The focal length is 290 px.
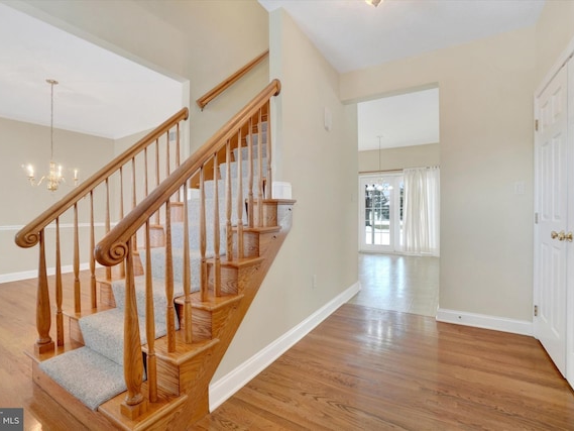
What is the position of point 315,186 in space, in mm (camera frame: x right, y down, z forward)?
(258, -271, 2701)

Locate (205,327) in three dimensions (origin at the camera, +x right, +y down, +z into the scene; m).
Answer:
(-0.43, 0.59, 1.51)

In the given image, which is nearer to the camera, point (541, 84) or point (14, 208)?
point (541, 84)

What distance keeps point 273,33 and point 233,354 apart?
232 centimetres

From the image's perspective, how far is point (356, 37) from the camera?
2.61 m

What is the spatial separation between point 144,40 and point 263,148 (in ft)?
4.51

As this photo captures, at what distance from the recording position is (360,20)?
2386 mm

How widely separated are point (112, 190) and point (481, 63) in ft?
20.4

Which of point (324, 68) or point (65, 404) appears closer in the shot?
point (65, 404)

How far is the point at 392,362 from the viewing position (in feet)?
6.81

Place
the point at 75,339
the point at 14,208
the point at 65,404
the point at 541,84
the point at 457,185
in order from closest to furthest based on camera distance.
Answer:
the point at 65,404 → the point at 75,339 → the point at 541,84 → the point at 457,185 → the point at 14,208

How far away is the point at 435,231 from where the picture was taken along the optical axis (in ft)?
22.5

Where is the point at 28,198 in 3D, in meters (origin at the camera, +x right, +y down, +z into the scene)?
(-4.35, -0.29, 4.71)

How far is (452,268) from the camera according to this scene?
282 cm

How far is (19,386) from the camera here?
5.77ft

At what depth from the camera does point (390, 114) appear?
487 centimetres

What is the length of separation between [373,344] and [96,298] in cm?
215

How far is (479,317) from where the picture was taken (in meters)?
2.71

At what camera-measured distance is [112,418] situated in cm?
125

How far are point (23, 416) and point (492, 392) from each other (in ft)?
8.62

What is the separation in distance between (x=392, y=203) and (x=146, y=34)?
645cm

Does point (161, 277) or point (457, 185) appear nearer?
point (161, 277)

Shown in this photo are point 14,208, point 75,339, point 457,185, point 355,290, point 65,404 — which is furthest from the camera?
point 14,208
